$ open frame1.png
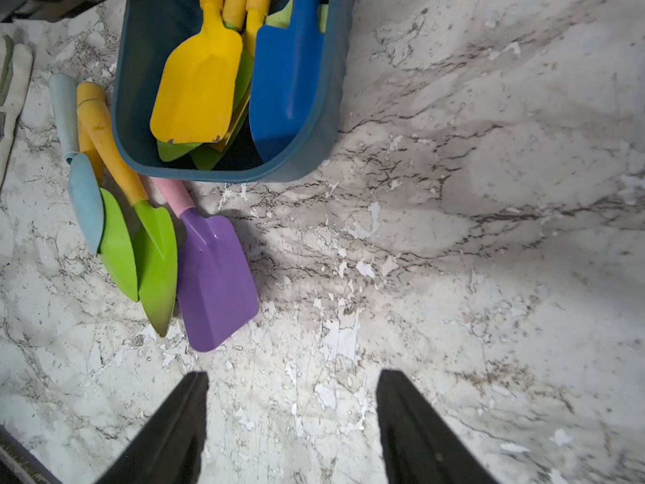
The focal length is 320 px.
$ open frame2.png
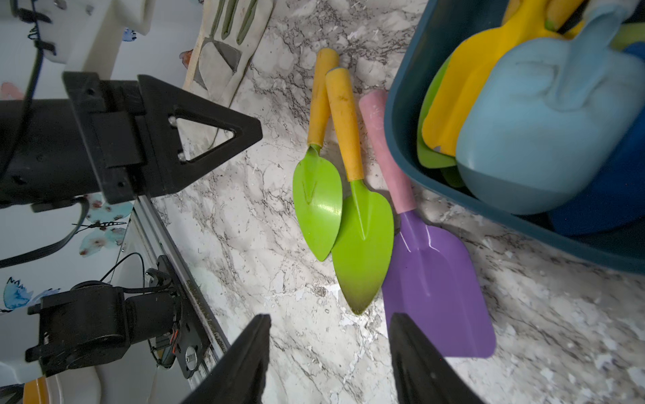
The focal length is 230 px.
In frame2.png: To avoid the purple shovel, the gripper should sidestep left.
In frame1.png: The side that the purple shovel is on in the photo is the left.
